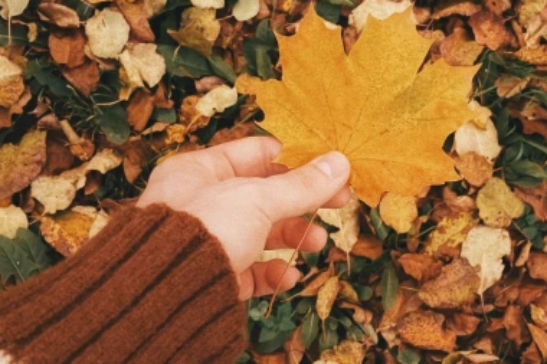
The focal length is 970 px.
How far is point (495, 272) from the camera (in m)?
1.11
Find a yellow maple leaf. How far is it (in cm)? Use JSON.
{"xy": [366, 102], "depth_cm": 73.8}
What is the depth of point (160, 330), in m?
0.71
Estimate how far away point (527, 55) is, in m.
1.11
